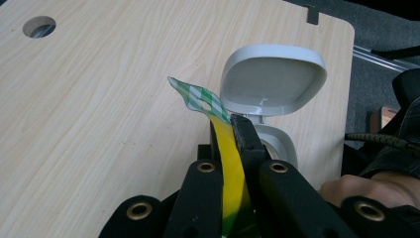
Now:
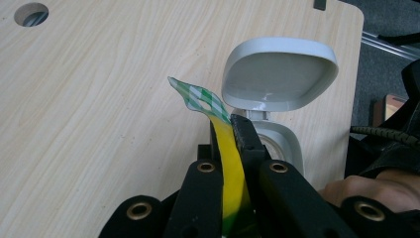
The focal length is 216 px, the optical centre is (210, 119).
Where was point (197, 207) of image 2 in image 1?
on the gripper
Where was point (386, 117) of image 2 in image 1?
[382, 127]
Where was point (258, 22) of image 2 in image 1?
[254, 35]
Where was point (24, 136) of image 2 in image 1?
[27, 141]
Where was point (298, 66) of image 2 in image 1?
[290, 71]
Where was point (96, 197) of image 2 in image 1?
[96, 202]
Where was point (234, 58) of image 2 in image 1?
[231, 62]
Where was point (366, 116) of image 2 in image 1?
[362, 128]
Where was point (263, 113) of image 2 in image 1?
[260, 117]
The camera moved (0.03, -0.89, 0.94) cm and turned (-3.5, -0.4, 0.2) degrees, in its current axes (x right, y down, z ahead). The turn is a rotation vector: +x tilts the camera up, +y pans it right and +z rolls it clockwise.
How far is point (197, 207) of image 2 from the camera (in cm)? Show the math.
Same point in image 1: it moves with the camera, so can't triangulate
Estimated depth ≈ 5.5 cm
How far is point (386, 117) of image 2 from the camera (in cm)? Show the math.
Same point in image 1: (382, 127)
Lens distortion: small
Corrected for the turn = (382, 127) rotated by (3.5, 0.4, -0.2) degrees = (384, 113)
Disparity in y = 113 - 117 = -4 px, too small to triangulate
Estimated depth ≈ 95.9 cm
